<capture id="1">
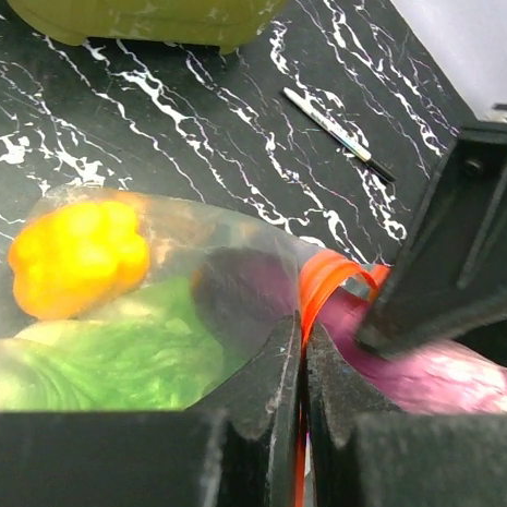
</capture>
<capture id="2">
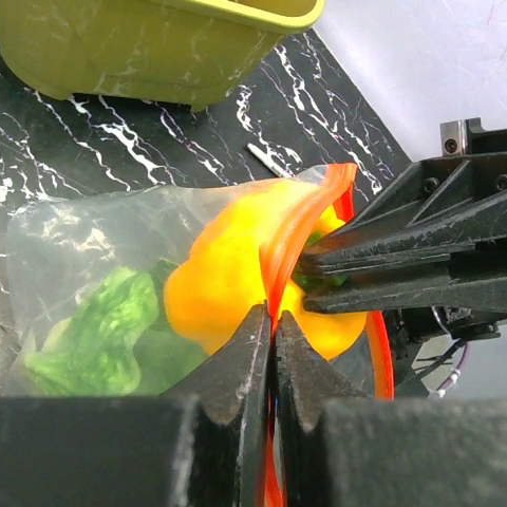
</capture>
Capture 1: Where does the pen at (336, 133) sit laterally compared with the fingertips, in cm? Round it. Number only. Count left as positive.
-3
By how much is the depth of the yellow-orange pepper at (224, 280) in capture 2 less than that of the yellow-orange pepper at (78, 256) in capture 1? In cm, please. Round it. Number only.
10
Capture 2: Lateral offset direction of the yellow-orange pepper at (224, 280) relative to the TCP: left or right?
left
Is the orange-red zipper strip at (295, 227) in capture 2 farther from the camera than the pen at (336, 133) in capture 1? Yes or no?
No
